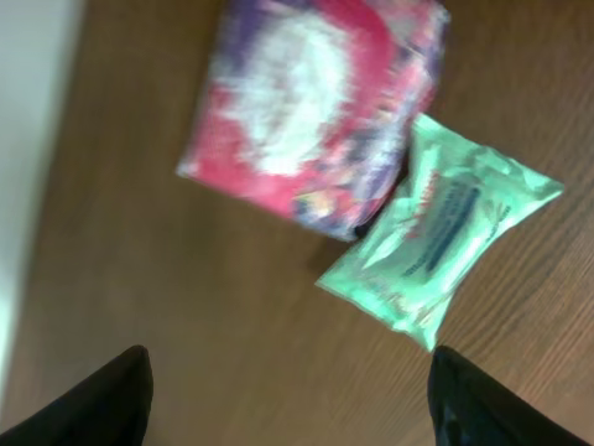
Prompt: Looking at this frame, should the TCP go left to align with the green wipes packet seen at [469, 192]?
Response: no

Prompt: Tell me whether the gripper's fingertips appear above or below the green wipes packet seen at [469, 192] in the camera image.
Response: below

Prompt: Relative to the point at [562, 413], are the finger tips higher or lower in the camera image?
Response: higher

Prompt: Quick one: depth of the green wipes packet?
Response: 22.0 centimeters

